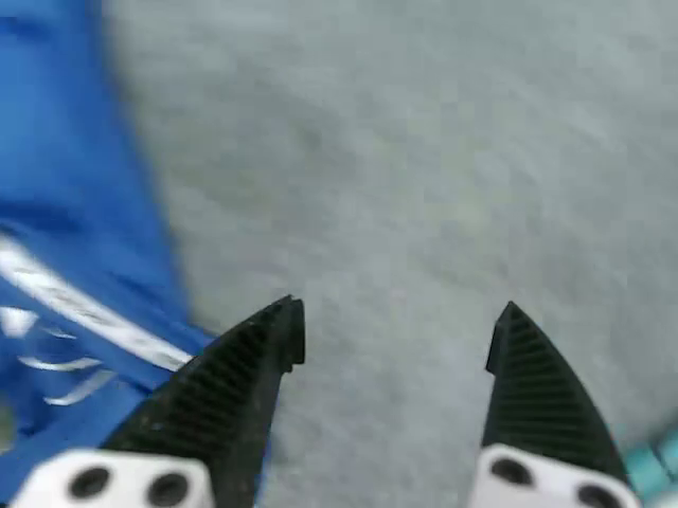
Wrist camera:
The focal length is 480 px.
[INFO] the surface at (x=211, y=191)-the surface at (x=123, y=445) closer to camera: the surface at (x=123, y=445)
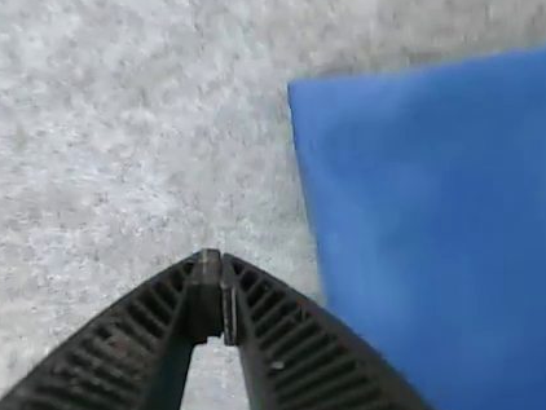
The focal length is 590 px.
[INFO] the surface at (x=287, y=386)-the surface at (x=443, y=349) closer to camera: the surface at (x=287, y=386)
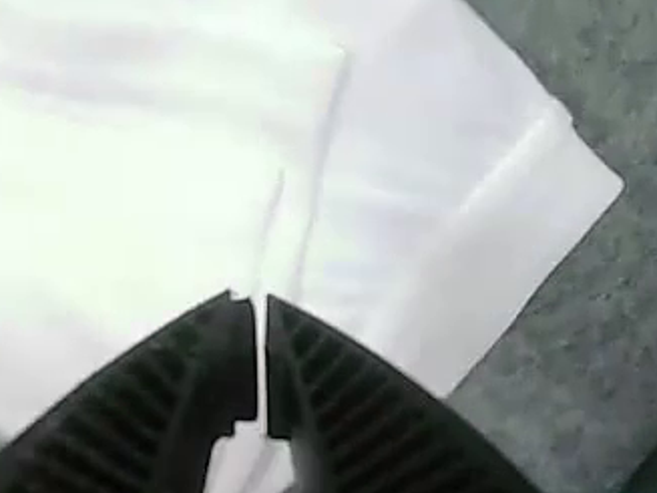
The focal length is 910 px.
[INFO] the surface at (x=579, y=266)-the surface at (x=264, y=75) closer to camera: the surface at (x=264, y=75)
